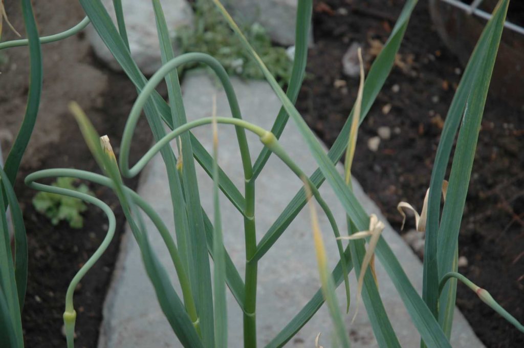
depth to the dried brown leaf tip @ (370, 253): 58 centimetres
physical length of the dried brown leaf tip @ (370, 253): 8 centimetres
